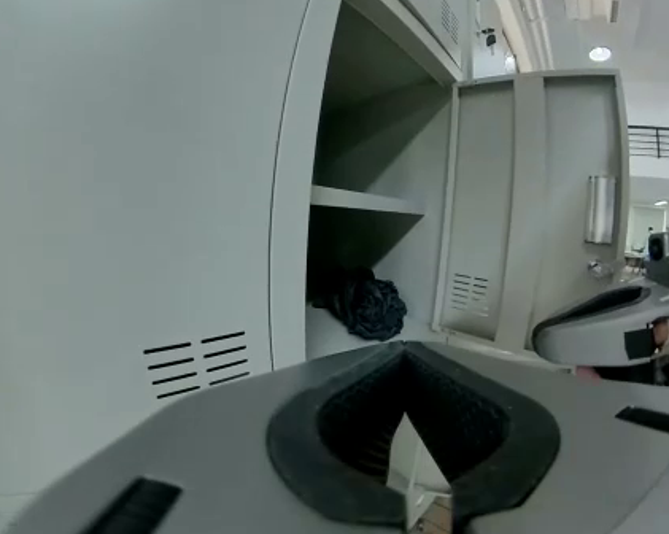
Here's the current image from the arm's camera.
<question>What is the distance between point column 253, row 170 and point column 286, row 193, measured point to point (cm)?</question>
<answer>~2.8 cm.</answer>
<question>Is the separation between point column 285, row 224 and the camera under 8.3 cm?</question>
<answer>No.</answer>
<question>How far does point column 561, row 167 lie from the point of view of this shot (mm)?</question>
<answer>~206 mm.</answer>
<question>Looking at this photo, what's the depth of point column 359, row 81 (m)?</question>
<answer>~0.383 m.</answer>
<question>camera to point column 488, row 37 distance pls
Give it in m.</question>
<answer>~0.274 m.</answer>
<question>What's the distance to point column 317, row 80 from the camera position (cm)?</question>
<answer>~15.6 cm.</answer>
